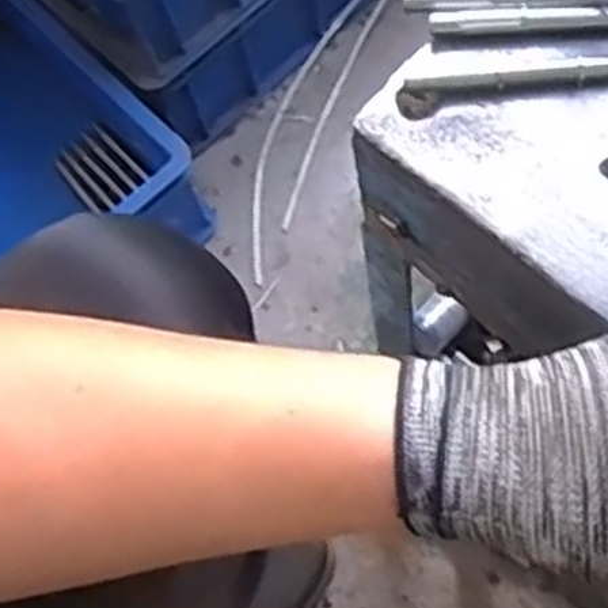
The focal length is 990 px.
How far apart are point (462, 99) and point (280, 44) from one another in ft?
1.686

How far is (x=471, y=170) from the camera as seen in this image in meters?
0.470

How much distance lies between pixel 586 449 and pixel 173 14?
616 mm

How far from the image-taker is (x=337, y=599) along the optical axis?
2.758ft

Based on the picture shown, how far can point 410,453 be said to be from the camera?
0.314m

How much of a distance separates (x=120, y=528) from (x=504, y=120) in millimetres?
262

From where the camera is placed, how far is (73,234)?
44.6cm

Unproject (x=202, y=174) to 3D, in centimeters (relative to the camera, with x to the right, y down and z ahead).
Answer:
(-9.9, -12.8, 97.4)

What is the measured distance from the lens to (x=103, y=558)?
363 mm

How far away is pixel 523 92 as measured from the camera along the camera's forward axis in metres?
0.479

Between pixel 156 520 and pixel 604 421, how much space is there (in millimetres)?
152

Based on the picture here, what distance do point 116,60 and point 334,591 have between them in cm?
47.9

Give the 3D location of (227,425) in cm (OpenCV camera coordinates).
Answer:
(-2.4, 3.9, 33.0)

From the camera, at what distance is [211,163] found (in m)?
0.980

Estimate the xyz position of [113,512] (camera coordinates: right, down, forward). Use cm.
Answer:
(-6.3, 6.9, 34.7)

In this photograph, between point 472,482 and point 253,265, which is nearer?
point 472,482

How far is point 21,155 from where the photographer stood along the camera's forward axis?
1.077 metres

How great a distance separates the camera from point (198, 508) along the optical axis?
342 mm

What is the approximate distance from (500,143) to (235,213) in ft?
1.672
